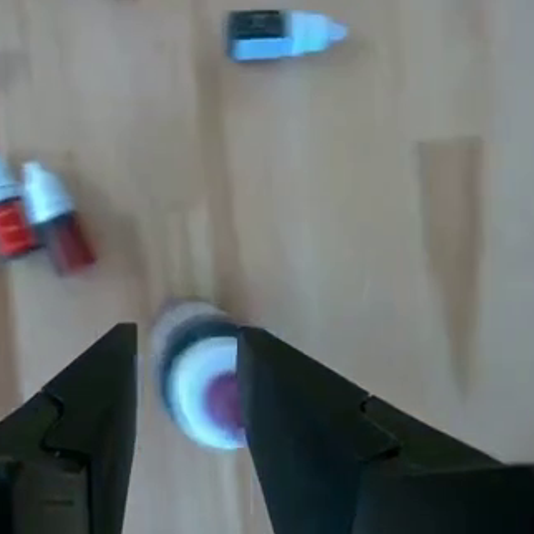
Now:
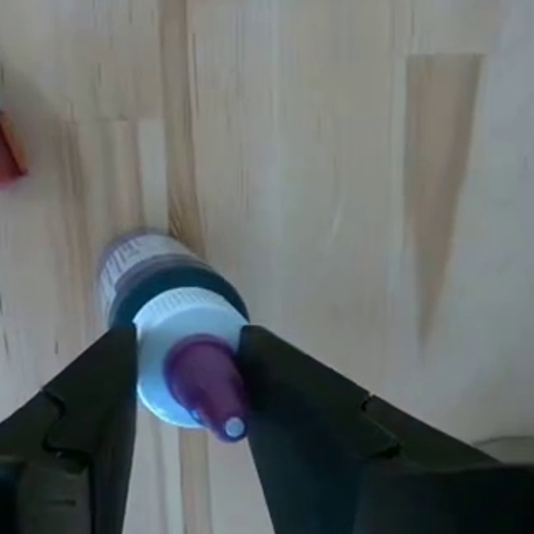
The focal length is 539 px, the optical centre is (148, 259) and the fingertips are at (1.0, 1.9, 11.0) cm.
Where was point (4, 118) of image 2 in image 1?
[78, 217]
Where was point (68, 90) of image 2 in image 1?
[130, 190]
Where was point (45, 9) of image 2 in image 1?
[110, 128]
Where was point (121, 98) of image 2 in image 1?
[173, 194]
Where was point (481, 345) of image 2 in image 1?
[522, 382]
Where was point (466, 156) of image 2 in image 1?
[480, 221]
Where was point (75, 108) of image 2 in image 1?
[135, 204]
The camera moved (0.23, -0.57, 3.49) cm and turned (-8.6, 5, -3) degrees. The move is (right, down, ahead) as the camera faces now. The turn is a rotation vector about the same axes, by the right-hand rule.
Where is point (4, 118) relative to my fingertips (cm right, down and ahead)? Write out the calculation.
Match in image 1: (78, 217)
Lens distortion: small
Without the rotation = (78, 217) rotated by (8.6, -5, 3) degrees = (32, 128)
Shift in x = 32 - 4 = 28 px
Pixels from centre = 32 - 148 = -116 px
Depth = (focal length · move right - pixels from centre · move ahead) / shift = (539 · 0.23 - (-116) · 3.49) / 28 = (123.97 - (-404.84)) / 28 = 528.81 / 28 = 18.9 cm
Right of the camera = (x - centre x) · depth / focal length = (4 - 148) · 18.9 / 539 = -5.0 cm
Down from the camera = (y - centre y) · depth / focal length = (118 - 259) · 18.9 / 539 = -4.9 cm
Offset = (right, down, depth) - fingertips = (-5.0, -4.9, 18.9) - (1.0, 1.9, 11.0) = (-6.0, -6.8, 7.9) cm
Between the fingers? no
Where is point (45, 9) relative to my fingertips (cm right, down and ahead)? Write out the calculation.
Match in image 1: (110, 128)
Lens distortion: small, but the point shifts too little to triangulate reliably
Depth ≈ 18.5 cm
Right of the camera = (x - centre x) · depth / focal length = (45 - 148) · 18.5 / 539 = -3.5 cm
Down from the camera = (y - centre y) · depth / focal length = (9 - 259) · 18.5 / 539 = -8.6 cm
Offset = (right, down, depth) - fingertips = (-3.5, -8.6, 18.5) - (1.0, 1.9, 11.0) = (-4.5, -10.5, 7.5) cm
Between the fingers? no
